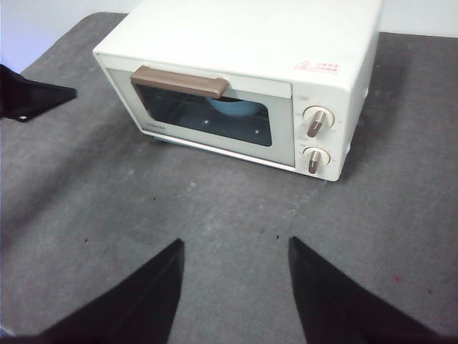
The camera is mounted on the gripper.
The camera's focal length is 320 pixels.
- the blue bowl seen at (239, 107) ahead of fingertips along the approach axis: 33.6 cm
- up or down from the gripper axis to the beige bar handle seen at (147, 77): up
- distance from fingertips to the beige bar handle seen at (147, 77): 35.1 cm
